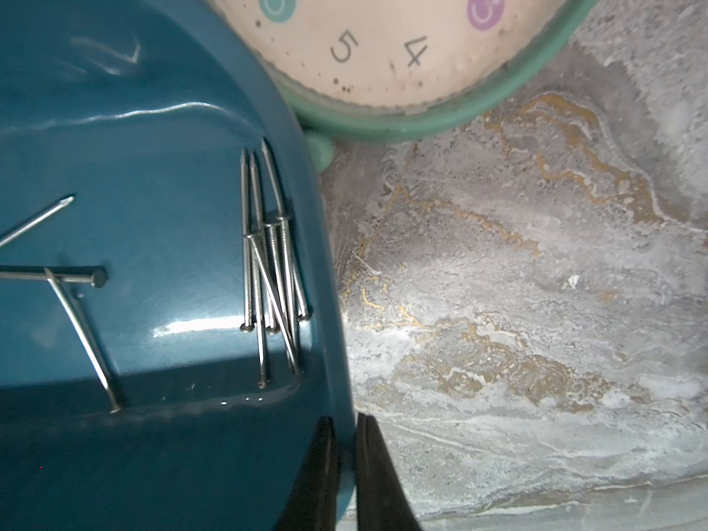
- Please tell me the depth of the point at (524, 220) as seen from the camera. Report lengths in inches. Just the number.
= 5.4
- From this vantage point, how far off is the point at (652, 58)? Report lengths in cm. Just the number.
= 11.7
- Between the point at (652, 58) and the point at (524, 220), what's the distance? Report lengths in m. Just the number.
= 0.072
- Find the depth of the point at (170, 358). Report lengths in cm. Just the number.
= 14.6
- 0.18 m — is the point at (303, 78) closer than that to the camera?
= Yes
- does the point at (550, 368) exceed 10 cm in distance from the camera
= Yes
